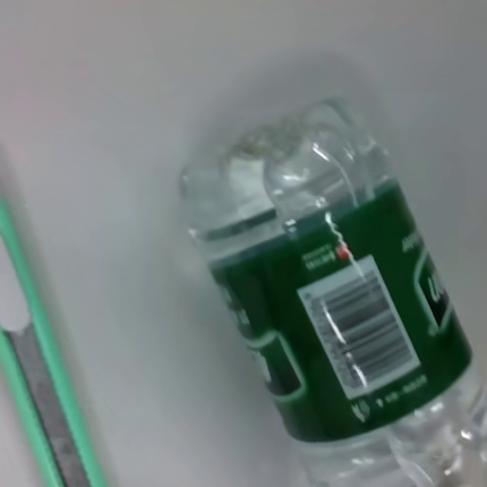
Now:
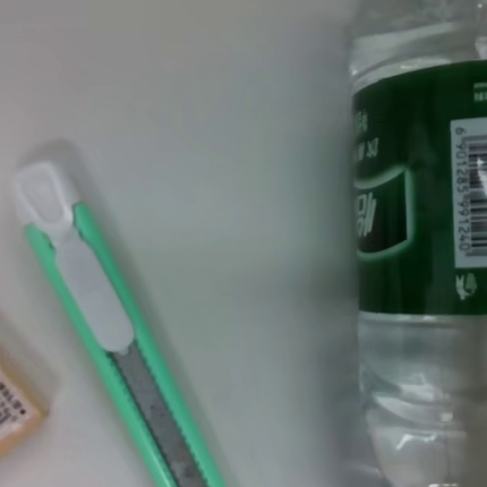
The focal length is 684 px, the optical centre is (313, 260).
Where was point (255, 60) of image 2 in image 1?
[177, 93]
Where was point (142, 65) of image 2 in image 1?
[73, 84]
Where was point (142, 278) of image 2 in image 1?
[47, 269]
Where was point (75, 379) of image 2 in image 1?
out of view
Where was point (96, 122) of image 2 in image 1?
[25, 129]
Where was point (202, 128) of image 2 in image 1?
[120, 145]
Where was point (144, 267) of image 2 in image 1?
[51, 261]
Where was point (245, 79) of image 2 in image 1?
[165, 108]
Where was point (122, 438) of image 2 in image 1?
[10, 410]
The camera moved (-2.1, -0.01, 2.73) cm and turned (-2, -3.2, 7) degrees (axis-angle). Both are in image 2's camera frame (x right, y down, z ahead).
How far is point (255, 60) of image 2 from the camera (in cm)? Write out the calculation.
In image 1: (177, 93)
Lens distortion: small
Without the rotation = (177, 93) rotated by (2, 3.2, -7) degrees = (195, 85)
Parallax in x = 195 - 255 = -60 px
Pixels from centre = 195 - 313 = -118 px
Depth = (focal length * move right - pixels from centre * move ahead) / parallax = (684 * (-2.1) - (-118) * 2.73) / (-60) = (-1436.4 - (-322.14)) / (-60) = -1114.26 / (-60) = 18.6 cm
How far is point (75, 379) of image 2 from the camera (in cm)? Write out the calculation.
In image 1: out of view, so can't triangulate
Estimated depth ~ 17.2 cm
